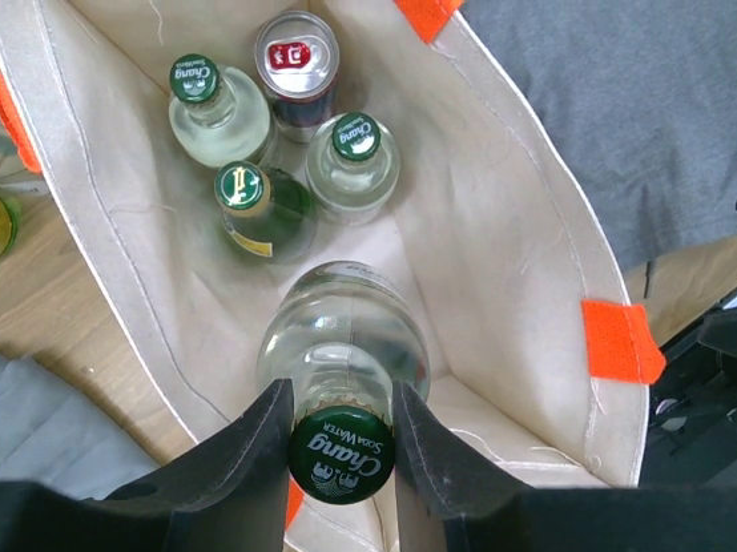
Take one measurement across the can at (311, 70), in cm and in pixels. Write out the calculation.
Actual size ≈ 4.8 cm
Edges: (265, 88), (338, 61)
Size in the image = √((338 - 265)² + (88 - 61)²) = 78 px
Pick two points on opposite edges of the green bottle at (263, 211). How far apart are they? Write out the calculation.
Actual size ≈ 5.7 cm
Edges: (254, 254), (273, 168)
Size in the image = √((273 - 254)² + (254 - 168)²) = 88 px
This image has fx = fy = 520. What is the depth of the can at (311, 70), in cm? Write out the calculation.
Distance = focal length × actual size / size in the image = 520 × 4.8 / 78 = 32.0 cm
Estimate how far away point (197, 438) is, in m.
0.211
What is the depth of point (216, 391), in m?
0.251
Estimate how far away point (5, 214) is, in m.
0.425
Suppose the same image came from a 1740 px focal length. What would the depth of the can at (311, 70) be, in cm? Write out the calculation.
Distance = focal length × actual size / size in the image = 1740 × 4.8 / 78 = 107.1 cm
